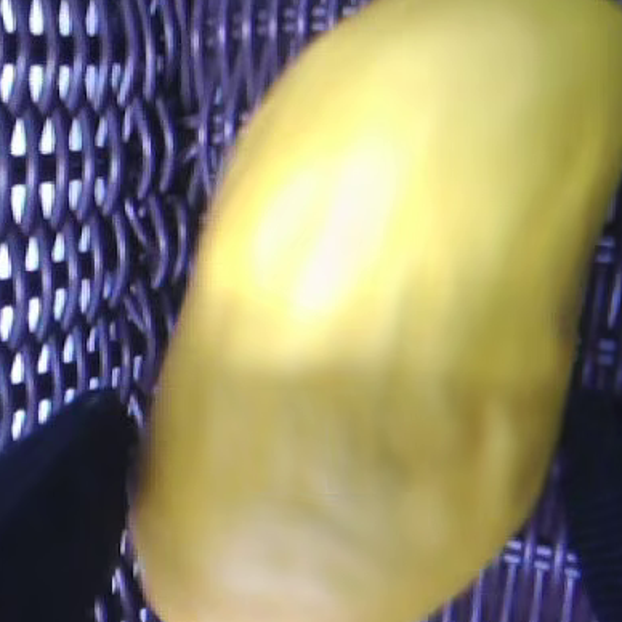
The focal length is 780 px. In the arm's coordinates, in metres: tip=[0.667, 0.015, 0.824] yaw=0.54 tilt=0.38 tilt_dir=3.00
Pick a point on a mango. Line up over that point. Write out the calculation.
Mango: at (390, 310)
Going straight down, the gripper lands at: (344, 451)
Error right in the picture ≈ 0.009 m
Error up in the picture ≈ 0.025 m
Picture right, in the arm's axes = (cos(yaw), sin(yaw)) = (cos(0.54), sin(0.54)) = (0.858, 0.514)
Picture up, in the arm's axes = (-sin(yaw), cos(yaw)) = (-0.514, 0.858)
Move = error right × picture right + error up × picture up = 0.009 × (0.858, 0.514) + 0.025 × (-0.514, 0.858) = (-0.005, 0.026) m
Target = tip + move = (0.667, 0.015) + (-0.005, 0.026) = (0.662, 0.041) m
Length of the move = √((-0.005)² + 0.026²) = 0.026 m
Lined up before the move (within 0.02 m)? 0.026 ≥ 0.02, so no
